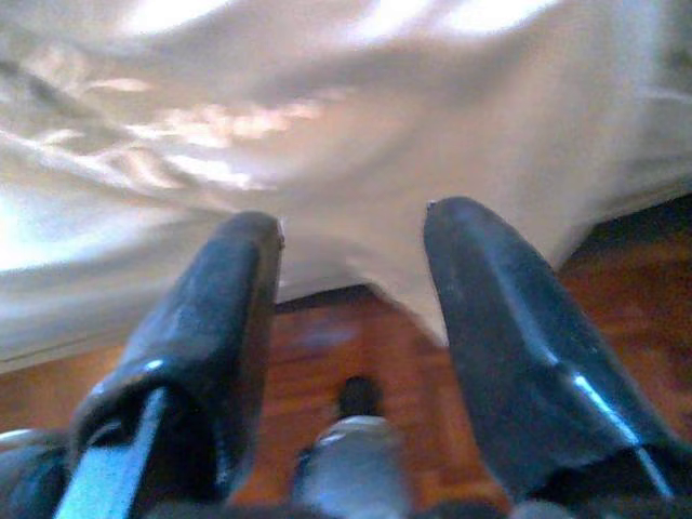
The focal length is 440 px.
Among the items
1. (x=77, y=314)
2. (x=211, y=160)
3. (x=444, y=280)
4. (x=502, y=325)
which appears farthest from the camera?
(x=77, y=314)

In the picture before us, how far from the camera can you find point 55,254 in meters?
0.259

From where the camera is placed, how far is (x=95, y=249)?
257mm

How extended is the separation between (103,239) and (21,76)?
111 millimetres

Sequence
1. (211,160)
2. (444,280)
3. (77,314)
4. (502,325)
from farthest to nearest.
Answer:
(77,314), (211,160), (444,280), (502,325)

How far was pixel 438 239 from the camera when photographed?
9.3 cm

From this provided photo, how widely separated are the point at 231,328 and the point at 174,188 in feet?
0.662

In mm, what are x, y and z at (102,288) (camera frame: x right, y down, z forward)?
(-159, 20, 280)

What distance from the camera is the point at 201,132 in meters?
0.230

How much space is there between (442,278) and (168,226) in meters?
0.201

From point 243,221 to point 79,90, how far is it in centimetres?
23.7

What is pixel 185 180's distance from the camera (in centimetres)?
23.6

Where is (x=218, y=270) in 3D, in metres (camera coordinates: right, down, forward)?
(-0.020, 0.002, 0.066)

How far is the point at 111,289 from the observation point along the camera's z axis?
0.925 feet

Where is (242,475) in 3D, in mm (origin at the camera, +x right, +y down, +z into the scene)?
(-17, 35, 68)

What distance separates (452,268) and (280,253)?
0.036m

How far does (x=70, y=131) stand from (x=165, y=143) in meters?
0.065

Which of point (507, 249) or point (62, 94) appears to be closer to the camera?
point (507, 249)

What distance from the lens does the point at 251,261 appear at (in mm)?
70

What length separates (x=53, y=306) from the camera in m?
0.284

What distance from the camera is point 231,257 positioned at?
69mm

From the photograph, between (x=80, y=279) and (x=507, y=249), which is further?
(x=80, y=279)

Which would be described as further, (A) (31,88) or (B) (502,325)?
(A) (31,88)
